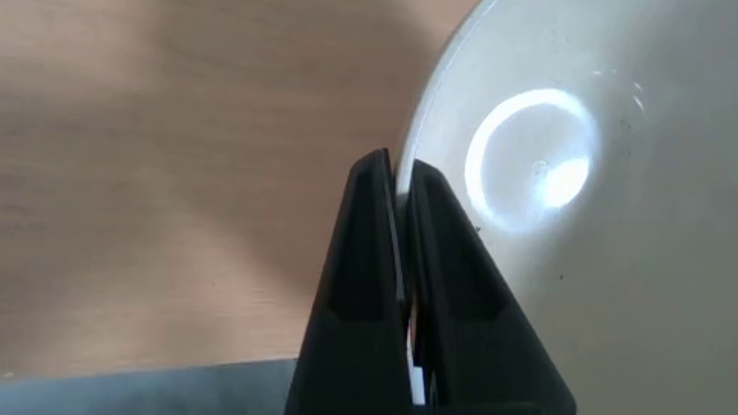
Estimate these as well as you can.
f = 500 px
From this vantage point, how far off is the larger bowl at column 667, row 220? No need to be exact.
18 centimetres
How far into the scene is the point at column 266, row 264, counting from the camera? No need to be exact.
15 centimetres
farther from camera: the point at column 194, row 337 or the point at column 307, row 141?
the point at column 307, row 141
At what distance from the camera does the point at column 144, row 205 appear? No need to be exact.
14 centimetres
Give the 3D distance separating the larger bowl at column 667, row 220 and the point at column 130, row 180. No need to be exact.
18 centimetres
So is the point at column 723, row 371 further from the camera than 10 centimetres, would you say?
yes
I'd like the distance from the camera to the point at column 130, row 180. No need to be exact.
14 centimetres
